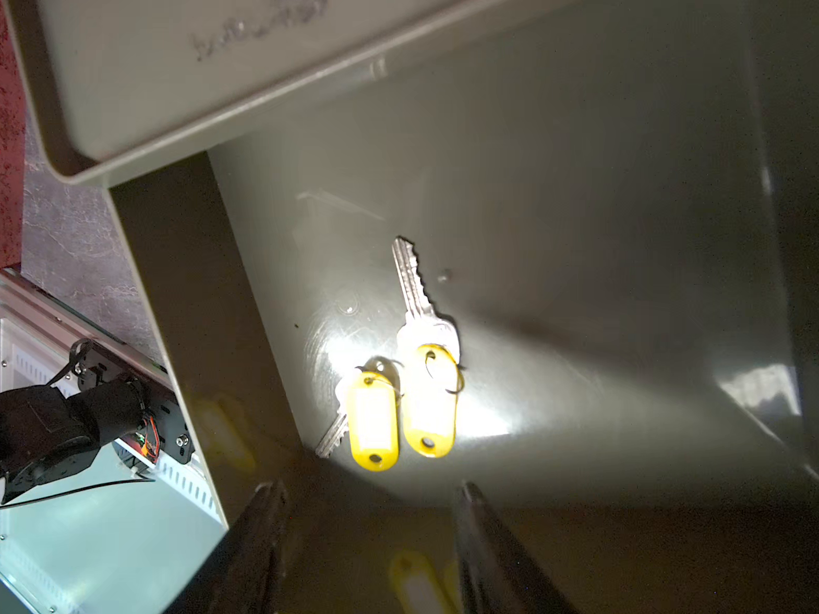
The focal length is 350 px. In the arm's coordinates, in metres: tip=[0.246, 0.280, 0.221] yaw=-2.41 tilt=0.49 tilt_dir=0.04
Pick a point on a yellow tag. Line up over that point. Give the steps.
Yellow tag: at (371, 402)
Where the gripper would land: (420, 410)
Offset right in the picture ≈ -0.022 m
Offset up in the picture ≈ 0.000 m
Picture right, in the arm's axes = (cos(yaw), sin(yaw)) = (cos(-2.41), sin(-2.41)) = (-0.744, -0.668)
Picture up, in the arm's axes = (-sin(yaw), cos(yaw)) = (0.668, -0.744)
Move = offset right * picture right + offset up * picture up = -0.022 * (-0.744, -0.668) + 0.000 * (0.668, -0.744) = (0.016, 0.015) m
New position = tip + move = (0.246, 0.280) + (0.016, 0.015) = (0.262, 0.295) m
Length of the move = sqrt(0.016^2 + 0.015^2) = 0.022 m
Already lined up (within 0.02 m)? 0.022 >= 0.02, so no
